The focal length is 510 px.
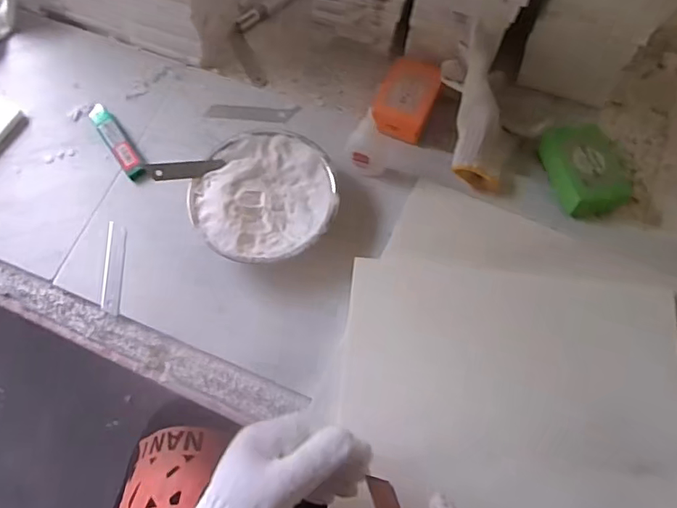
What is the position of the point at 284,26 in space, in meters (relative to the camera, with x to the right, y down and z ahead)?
(-0.070, -0.292, 0.661)

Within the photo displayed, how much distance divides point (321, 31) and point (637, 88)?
1.265ft

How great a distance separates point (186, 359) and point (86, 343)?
0.111 m

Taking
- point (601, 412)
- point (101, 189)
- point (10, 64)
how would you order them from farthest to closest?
point (10, 64)
point (101, 189)
point (601, 412)

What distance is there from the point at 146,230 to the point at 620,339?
1.661 ft

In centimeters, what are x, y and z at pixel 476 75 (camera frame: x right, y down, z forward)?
(14.0, -18.2, 53.0)

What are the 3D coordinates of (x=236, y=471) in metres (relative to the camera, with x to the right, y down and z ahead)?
(-0.070, 0.149, 0.344)

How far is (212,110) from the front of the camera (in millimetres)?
613

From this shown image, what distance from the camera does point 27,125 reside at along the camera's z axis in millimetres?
601

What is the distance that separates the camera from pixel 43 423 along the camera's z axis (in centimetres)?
129.6

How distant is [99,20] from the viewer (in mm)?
655

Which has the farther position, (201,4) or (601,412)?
(201,4)

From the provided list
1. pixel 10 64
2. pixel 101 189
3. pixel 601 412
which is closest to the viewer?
pixel 601 412

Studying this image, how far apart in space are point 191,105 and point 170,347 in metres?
0.292

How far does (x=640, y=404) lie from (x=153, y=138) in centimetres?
58.8

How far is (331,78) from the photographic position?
636mm

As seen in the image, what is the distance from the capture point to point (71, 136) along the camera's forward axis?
596 millimetres

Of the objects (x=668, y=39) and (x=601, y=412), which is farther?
(x=668, y=39)

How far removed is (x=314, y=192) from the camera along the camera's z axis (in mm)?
533

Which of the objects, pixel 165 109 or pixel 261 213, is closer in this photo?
pixel 261 213

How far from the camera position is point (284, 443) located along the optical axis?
357 mm

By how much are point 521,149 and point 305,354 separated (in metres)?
0.332

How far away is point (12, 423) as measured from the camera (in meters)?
1.294
